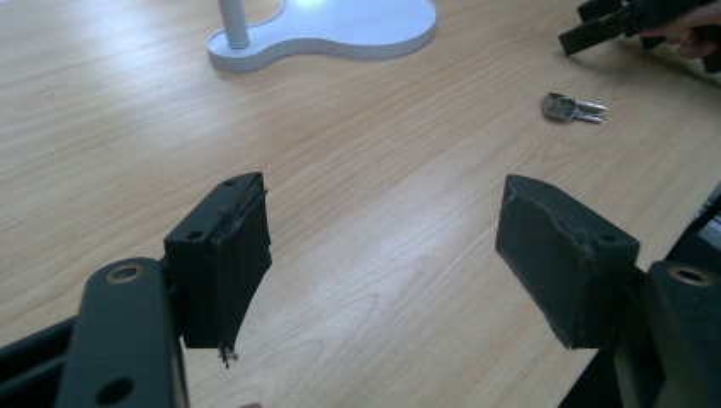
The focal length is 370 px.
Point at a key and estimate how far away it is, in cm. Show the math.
Position in the image: (570, 109)
Edge pixels: (541, 103), (600, 117)
Size in the image = √((600 − 541)² + (117 − 103)²) = 61 px
Real size ≈ 5.3 cm
Depth = focal length × real size ÷ size in the image = 370 × 5.3 ÷ 61 = 32.1 cm
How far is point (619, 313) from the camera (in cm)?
7.3
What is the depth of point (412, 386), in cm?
18.2
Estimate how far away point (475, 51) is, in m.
0.384
